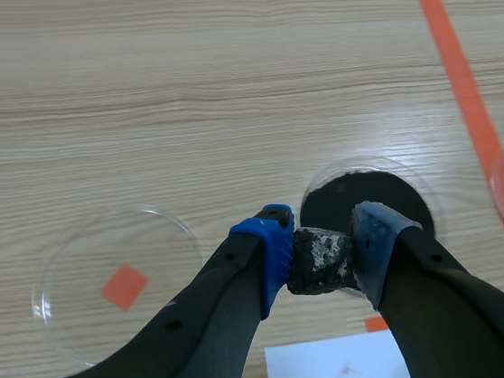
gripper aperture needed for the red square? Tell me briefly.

Probably around 0.019 meters.

